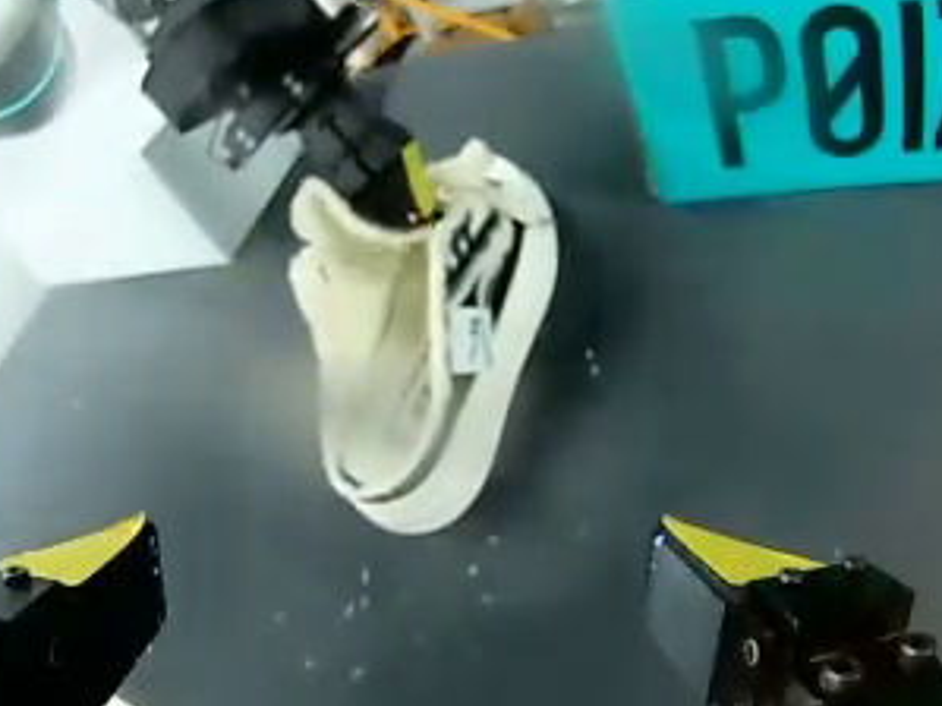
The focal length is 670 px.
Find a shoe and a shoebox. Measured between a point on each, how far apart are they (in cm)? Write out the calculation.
Shoe: at (423, 316), depth ≈ 35.8 cm
Shoebox: at (817, 80), depth ≈ 30.5 cm
Gap in the image plane ≈ 25.4 cm
Depth gap = 35.8 - 30.5 = 5.3 cm
Distance = sqrt(gap in the image plane^2 + depth gap^2) = sqrt(25.4^2 + 5.3^2) = 25.9 cm
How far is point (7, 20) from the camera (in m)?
0.30
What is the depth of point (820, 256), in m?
0.33
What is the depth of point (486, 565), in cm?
30.8
